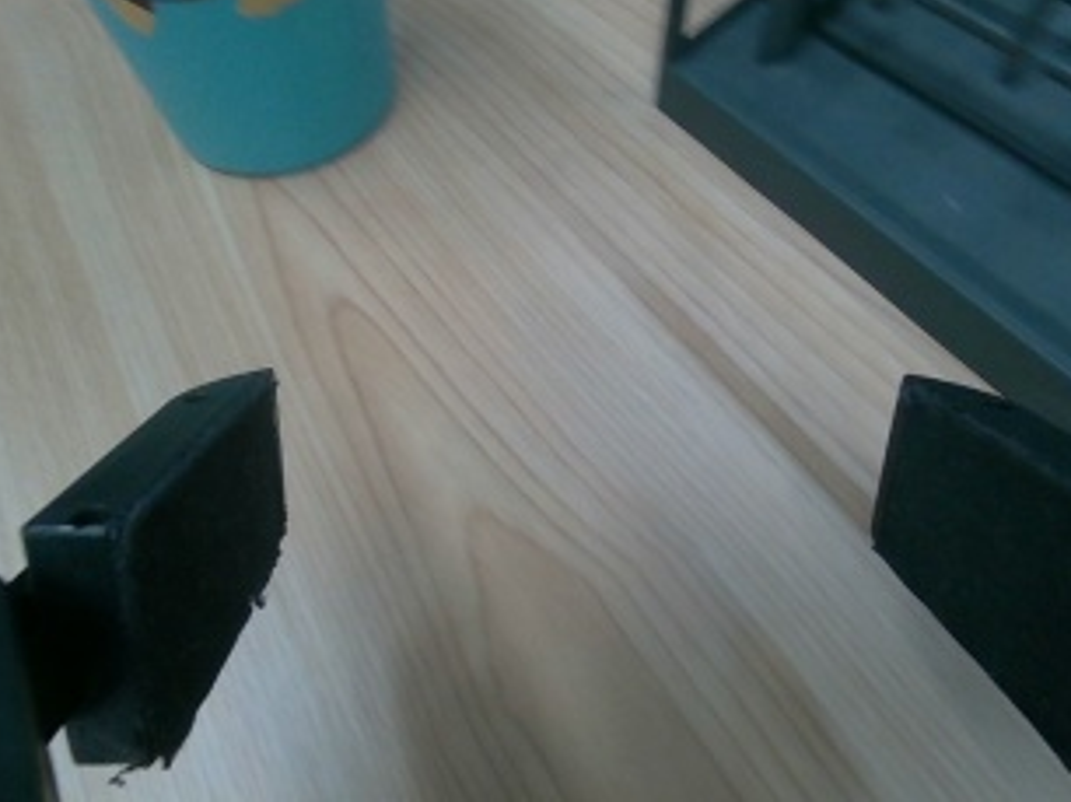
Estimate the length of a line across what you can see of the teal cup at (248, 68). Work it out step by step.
Real size ≈ 6.0 cm
Endpoints: (134, 68), (393, 68)
Apparent size = 393 − 134 = 259 px
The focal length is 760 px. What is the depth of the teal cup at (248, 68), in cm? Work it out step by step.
Depth = focal length × real size / apparent size = 760 × 6.0 / 259 = 17.6 cm
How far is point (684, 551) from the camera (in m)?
0.131
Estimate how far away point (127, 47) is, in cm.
16.4
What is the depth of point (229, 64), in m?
0.162
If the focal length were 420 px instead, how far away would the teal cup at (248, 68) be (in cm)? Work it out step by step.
Depth = focal length × real size / apparent size = 420 × 6.0 / 259 = 9.7 cm
